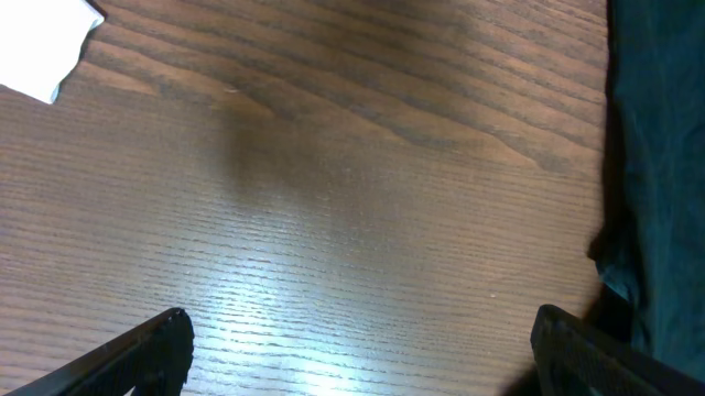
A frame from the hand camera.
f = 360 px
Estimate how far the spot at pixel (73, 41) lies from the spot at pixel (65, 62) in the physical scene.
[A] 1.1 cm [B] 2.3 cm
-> A
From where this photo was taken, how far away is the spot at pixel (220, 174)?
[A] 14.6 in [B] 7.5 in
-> B
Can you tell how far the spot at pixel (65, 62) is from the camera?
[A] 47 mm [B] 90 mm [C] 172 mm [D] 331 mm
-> C
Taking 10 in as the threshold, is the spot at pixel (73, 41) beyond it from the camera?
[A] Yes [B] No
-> B
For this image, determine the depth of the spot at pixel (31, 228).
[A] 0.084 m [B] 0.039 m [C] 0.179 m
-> C
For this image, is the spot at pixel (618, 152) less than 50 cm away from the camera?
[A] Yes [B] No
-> A
